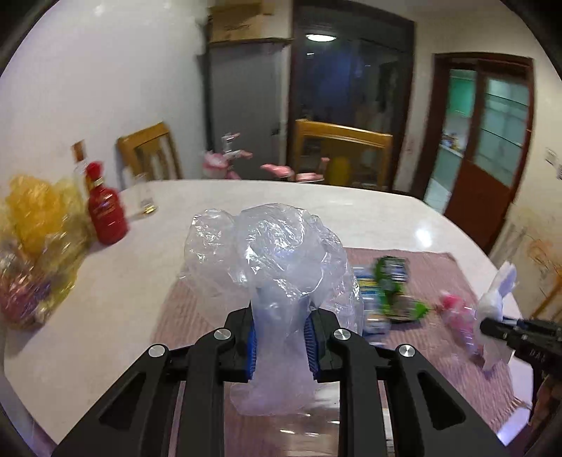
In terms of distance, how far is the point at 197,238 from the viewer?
0.467ft

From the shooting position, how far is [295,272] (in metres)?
0.13

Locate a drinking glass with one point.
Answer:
(144, 197)

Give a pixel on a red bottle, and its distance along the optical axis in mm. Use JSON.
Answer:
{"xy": [105, 211], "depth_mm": 369}

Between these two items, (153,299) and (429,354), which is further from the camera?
(153,299)

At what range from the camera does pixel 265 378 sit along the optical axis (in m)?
0.12

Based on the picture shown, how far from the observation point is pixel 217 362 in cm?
6.3

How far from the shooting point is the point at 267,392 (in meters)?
0.12

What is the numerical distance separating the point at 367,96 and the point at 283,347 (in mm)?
2932

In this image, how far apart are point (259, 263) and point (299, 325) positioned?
0.142 feet

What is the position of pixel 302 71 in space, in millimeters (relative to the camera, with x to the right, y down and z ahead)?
(259, -1891, 1917)

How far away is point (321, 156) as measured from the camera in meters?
0.86

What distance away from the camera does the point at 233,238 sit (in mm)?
136

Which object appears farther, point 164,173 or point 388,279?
point 164,173

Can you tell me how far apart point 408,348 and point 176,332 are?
0.30m

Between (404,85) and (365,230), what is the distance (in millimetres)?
2648

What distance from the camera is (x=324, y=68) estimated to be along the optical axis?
191.1 cm

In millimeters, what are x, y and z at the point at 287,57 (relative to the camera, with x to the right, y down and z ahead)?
(80, -1941, 1739)

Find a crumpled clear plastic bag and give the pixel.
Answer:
[274, 253]
